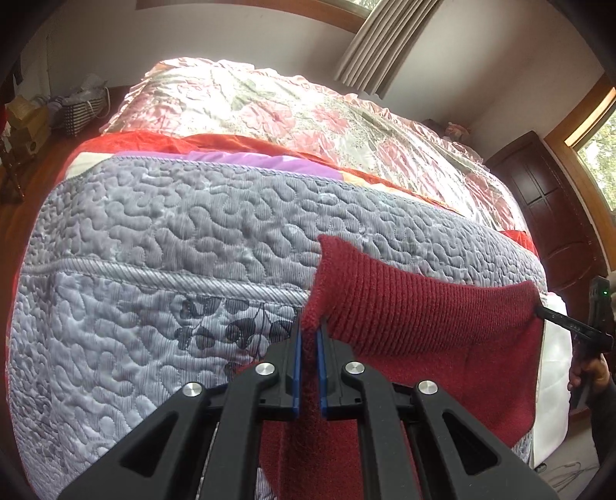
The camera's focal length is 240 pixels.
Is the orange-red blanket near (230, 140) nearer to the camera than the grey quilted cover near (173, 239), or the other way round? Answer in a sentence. The grey quilted cover is nearer.
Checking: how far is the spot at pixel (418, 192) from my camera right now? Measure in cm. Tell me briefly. 76.2 cm, roughly.
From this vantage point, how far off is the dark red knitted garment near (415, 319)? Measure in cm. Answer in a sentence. It's roughly 16.4 cm from the lens.
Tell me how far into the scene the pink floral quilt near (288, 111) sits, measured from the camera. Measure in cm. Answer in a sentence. The pink floral quilt near (288, 111) sits about 70.2 cm away.
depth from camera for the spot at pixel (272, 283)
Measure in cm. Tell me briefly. About 21.7 cm.
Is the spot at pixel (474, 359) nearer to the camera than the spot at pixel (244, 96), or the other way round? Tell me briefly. The spot at pixel (474, 359).
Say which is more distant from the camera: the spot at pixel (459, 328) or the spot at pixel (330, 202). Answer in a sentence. That's the spot at pixel (330, 202).
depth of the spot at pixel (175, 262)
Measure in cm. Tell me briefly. Looks like 18.6 cm.
